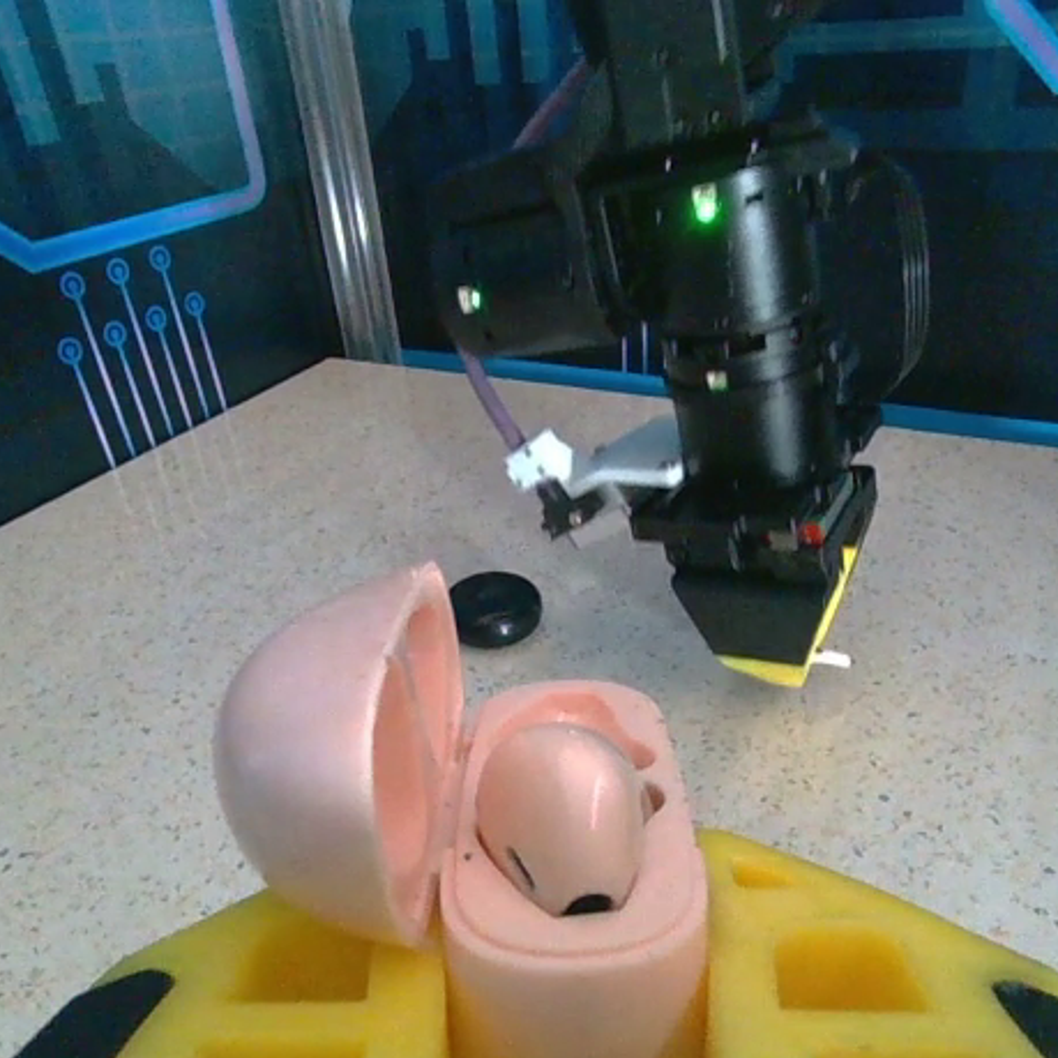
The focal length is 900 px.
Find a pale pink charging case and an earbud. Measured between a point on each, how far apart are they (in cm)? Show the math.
Pale pink charging case: at (349, 759), depth: about 5.8 cm
Earbud: at (563, 807), depth: about 6.4 cm
Offset in the image plane: about 1.5 cm
Depth offset = 6.4 - 5.8 = 0.6 cm
Distance = sqrt(offset in the image plane^2 + depth offset^2) = sqrt(1.5^2 + 0.6^2) = 1.6 cm
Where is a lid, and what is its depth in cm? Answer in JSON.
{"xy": [339, 715], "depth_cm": 6.1}
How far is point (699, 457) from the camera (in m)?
0.319
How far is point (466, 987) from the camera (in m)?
0.061
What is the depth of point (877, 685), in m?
0.387
